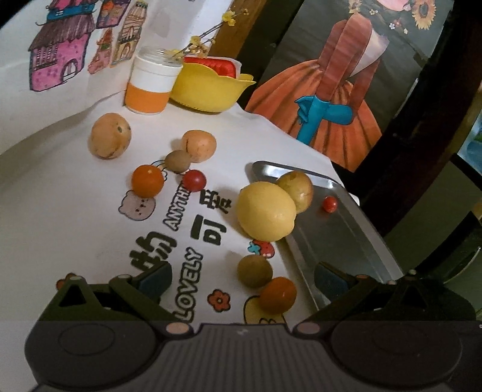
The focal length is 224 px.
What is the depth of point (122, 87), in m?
0.294
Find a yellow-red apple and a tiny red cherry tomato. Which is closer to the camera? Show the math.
Yellow-red apple: at (295, 190), depth ≈ 26.1 cm
Tiny red cherry tomato: at (329, 204), depth ≈ 32.6 cm
Compare the depths: 26.1 < 32.6
Closer to the camera: yellow-red apple
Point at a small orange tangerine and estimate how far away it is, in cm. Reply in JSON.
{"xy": [277, 294], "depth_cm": 15.8}
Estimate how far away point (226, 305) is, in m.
0.157
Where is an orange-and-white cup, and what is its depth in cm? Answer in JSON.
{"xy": [150, 87], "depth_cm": 29.5}
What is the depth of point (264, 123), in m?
0.562
